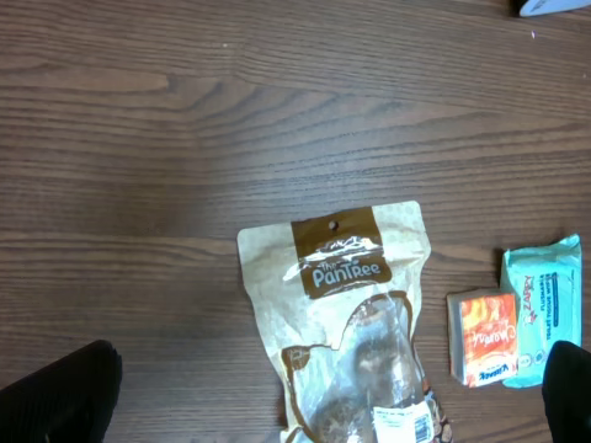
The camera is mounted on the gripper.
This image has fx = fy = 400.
Were the photo printed and hung upside down on a wall, which of the snack packet at [333, 265] or the red packet at [484, 343] would be seen nearer the ceiling? the red packet
To tow the snack packet at [333, 265] over to the red packet at [484, 343], which way should the robot drag it, right or left? right
From the camera's view, the snack packet at [333, 265] is on which side of the red packet at [484, 343]: right or left? left
